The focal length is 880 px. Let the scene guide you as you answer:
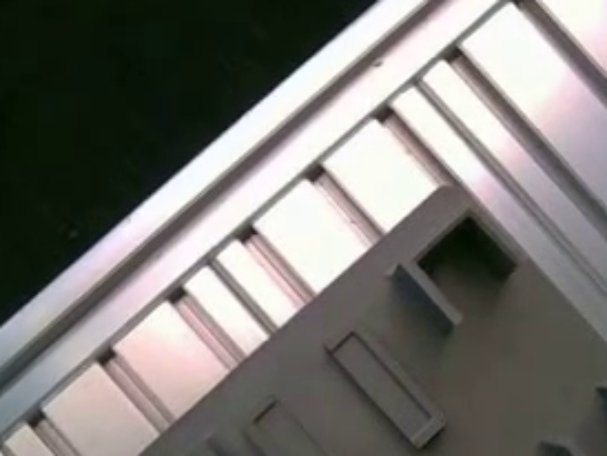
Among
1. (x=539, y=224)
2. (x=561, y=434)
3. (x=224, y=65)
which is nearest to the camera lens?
(x=561, y=434)

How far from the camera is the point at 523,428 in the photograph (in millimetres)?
356

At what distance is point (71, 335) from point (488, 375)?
17.8 centimetres

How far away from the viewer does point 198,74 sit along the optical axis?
4.029 feet

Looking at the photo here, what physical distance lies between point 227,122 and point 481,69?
0.84 meters

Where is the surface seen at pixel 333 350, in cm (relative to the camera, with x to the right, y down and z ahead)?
(1.2, 5.0, 35.6)

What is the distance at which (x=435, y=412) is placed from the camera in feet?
1.14

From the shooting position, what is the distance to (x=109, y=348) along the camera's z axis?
14.91 inches

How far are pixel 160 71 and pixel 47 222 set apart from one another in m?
0.25

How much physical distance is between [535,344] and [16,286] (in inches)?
37.36

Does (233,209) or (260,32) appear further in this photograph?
(260,32)

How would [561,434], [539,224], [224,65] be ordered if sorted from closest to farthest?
[561,434] → [539,224] → [224,65]

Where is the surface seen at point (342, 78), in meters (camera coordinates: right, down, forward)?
(0.017, -0.064, 0.394)

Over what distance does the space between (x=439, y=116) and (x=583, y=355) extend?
121 mm

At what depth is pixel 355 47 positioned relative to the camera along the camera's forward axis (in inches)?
15.56

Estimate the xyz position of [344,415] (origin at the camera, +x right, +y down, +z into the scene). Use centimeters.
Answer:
(1.7, 7.8, 35.9)

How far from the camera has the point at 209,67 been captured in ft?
4.03

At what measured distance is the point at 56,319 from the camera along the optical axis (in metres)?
0.38

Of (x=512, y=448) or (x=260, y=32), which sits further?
(x=260, y=32)

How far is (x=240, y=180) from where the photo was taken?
389 mm

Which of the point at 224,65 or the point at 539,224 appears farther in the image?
the point at 224,65

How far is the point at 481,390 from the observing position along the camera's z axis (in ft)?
1.18

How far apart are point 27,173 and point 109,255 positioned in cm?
88.2
